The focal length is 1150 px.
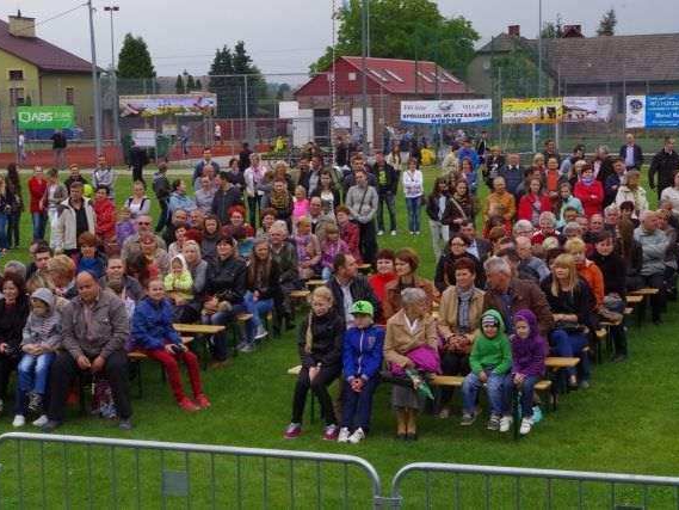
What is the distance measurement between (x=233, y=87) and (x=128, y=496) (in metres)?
41.8

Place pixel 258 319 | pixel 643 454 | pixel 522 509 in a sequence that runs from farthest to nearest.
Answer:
pixel 258 319 → pixel 643 454 → pixel 522 509

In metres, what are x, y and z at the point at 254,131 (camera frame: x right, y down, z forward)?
(-3.42, -4.97, 46.60)

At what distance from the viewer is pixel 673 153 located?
21.6 m

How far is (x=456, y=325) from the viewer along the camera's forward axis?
1066 centimetres

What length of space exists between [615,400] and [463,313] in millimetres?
1675

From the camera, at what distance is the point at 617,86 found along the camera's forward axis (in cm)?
7078

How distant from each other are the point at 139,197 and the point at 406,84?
50.2 m

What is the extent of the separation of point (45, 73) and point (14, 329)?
228 feet

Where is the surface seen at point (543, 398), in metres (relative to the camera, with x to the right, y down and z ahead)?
(1.88, 1.32, 10.66)

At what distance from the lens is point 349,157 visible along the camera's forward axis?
28441 millimetres

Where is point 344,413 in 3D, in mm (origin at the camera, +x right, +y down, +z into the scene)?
(41, 1360, 9891)

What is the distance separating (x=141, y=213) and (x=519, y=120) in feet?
87.8

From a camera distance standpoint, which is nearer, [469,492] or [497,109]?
[469,492]

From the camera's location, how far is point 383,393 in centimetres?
1114

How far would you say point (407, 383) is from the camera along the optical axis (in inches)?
383

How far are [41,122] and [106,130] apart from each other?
10638mm

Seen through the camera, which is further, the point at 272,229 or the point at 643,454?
the point at 272,229

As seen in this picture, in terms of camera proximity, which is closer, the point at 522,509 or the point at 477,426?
the point at 522,509

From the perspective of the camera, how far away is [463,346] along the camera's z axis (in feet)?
34.1

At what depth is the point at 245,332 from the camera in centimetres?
1324

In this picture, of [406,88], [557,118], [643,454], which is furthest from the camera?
[406,88]

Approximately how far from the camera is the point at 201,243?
14.5m
